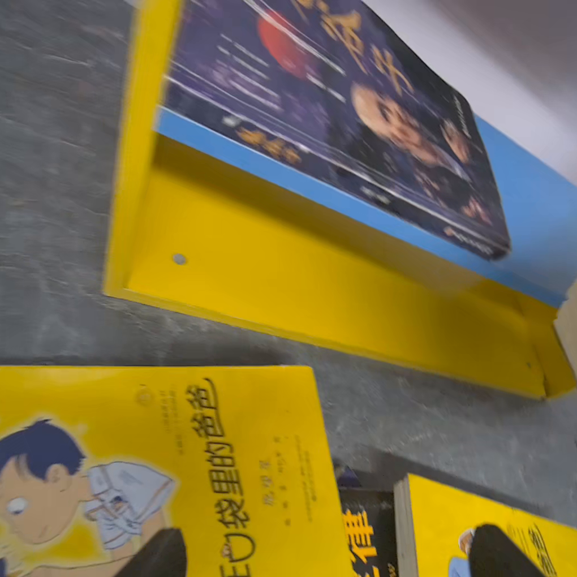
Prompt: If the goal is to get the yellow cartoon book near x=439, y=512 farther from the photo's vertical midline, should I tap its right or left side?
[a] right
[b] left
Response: [b] left

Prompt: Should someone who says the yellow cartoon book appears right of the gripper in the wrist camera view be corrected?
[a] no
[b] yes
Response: [a] no

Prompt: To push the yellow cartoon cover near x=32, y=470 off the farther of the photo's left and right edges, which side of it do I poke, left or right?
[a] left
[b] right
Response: [a] left

